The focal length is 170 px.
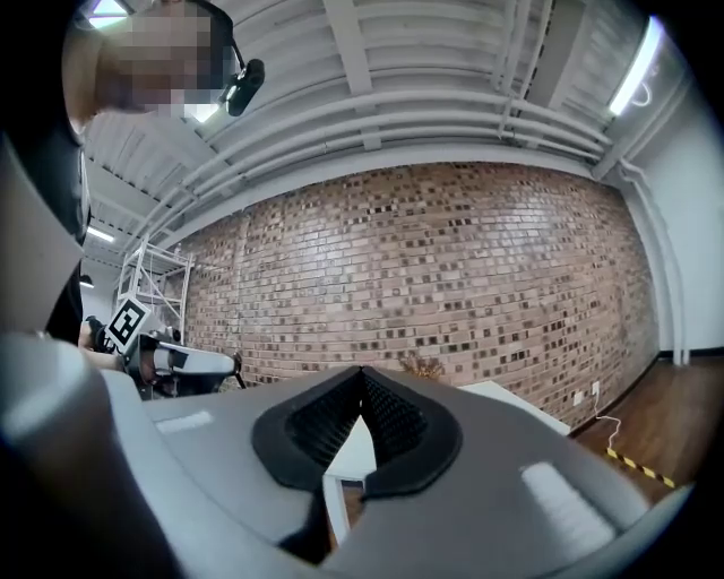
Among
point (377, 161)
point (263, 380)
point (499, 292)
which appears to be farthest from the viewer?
point (377, 161)

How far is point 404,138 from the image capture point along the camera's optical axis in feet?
4.33

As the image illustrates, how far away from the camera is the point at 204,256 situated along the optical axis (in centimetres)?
147.1

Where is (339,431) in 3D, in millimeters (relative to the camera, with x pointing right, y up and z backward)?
(-13, -85, -80)

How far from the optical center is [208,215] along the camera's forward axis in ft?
5.34

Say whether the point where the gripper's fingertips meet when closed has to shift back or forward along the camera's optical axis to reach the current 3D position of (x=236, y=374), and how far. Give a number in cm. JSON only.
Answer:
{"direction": "forward", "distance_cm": 5.8}

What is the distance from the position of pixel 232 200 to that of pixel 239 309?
1.30 m

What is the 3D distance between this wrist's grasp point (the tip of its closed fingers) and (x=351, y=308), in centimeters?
94.2

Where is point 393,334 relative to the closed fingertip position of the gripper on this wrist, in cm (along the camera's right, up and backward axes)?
(18.5, -24.0, -85.4)

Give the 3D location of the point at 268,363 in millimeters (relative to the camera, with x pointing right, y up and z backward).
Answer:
(-665, -568, -1061)

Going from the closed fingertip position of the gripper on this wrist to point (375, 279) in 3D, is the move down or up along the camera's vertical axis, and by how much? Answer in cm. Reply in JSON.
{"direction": "up", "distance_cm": 7.7}

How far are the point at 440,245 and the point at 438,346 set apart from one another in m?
0.62

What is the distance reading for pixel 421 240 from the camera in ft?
3.46

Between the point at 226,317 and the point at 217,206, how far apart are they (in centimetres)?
143.6

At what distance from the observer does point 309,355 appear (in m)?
1.02

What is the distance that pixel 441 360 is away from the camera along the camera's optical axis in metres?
0.87

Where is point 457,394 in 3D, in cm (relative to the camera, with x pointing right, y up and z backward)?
(4.8, -5.5, -7.1)

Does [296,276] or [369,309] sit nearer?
[369,309]

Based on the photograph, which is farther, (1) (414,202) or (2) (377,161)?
(2) (377,161)

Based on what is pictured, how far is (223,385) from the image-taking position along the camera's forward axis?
108.9 centimetres

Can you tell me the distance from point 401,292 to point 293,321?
0.73 m

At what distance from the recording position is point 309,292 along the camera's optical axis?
111.8 centimetres

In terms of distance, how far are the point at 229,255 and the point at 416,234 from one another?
1648 mm

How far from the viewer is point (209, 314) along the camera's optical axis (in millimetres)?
1273

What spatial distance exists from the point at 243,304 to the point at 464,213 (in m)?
1.80

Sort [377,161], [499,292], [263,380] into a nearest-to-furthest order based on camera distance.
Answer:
[499,292]
[263,380]
[377,161]

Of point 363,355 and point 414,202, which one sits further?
point 414,202
